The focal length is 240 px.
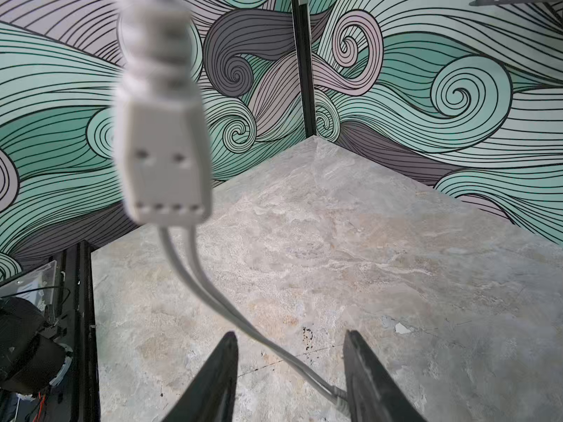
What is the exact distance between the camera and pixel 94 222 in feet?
2.041

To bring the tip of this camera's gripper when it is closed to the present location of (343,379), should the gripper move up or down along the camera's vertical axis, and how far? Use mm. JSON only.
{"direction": "down", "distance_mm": 162}

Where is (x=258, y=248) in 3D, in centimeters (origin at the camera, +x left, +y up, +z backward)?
(4.7, -7.4, -50.7)

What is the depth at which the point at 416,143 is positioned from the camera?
0.555 meters

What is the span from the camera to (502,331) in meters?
0.320

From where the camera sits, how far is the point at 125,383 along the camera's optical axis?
0.367m

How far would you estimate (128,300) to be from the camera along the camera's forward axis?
472 millimetres

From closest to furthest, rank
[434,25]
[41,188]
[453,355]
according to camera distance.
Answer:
[453,355], [434,25], [41,188]

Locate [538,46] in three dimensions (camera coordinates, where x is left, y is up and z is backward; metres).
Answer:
(-0.379, 0.228, -0.331)

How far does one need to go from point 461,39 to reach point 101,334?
79.9 cm

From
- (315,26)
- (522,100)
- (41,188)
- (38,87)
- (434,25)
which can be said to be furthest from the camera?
(315,26)

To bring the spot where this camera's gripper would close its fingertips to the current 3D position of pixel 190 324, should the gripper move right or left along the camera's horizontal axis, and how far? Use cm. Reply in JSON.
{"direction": "left", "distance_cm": 15.6}

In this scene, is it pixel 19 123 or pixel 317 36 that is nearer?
pixel 19 123

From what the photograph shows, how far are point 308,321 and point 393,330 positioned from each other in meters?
0.126

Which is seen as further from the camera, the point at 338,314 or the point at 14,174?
the point at 14,174

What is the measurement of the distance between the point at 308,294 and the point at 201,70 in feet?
1.833

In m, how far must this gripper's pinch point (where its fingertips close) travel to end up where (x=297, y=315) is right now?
0.315

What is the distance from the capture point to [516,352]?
301 millimetres

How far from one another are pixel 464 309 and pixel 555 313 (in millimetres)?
116

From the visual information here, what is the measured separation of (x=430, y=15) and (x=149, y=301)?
28.56 inches

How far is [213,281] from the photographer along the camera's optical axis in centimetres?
46.8

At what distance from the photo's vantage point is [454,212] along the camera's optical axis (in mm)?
480

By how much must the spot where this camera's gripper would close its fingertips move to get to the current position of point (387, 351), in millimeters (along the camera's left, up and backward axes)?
(-146, -136, -235)

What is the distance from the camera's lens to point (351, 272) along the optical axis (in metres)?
0.426

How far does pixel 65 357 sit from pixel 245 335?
284 mm

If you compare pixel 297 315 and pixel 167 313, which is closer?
pixel 297 315

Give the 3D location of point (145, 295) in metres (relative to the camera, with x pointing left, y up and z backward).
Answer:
(0.264, -0.153, -0.474)
